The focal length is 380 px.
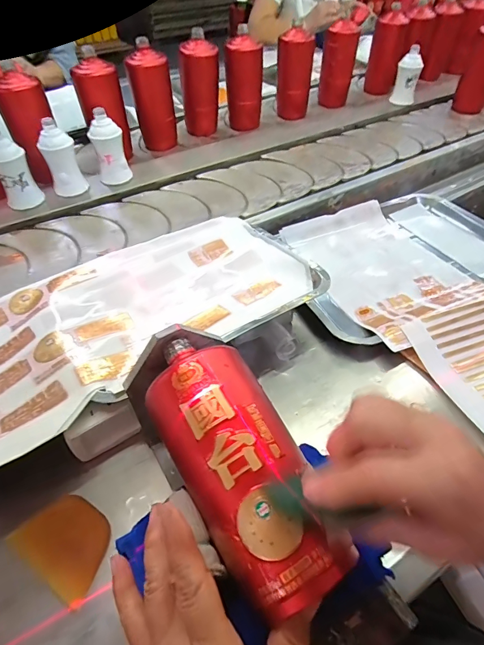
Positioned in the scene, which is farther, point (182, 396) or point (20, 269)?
point (20, 269)

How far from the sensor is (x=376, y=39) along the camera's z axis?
1015 mm

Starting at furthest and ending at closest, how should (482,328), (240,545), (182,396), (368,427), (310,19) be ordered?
(310,19) > (482,328) > (182,396) > (240,545) > (368,427)

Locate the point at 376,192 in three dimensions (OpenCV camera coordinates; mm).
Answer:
(257, -248, 717)

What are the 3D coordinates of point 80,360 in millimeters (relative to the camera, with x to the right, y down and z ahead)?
(-166, 39, 385)

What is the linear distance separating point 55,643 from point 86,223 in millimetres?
548

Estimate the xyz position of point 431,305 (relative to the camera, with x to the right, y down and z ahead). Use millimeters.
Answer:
(246, -22, 488)

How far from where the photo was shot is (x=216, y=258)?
1.697ft

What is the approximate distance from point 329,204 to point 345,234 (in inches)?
3.61

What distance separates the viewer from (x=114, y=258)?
0.50 m

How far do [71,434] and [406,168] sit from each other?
757 mm

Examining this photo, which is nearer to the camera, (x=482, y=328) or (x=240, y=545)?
(x=240, y=545)

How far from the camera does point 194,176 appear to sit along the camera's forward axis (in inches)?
28.81

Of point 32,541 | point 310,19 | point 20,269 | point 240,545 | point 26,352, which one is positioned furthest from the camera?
point 310,19

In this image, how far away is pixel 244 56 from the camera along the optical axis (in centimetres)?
81.5

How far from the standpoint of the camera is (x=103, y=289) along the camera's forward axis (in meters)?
0.46

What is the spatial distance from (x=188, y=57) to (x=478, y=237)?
2.154 ft

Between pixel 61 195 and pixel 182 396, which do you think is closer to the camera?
pixel 182 396

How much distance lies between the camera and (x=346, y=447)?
20.7 cm

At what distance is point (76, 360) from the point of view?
38.5 centimetres

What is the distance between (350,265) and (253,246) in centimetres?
15.9

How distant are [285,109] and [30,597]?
3.430 ft

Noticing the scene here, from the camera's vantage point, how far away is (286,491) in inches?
9.03
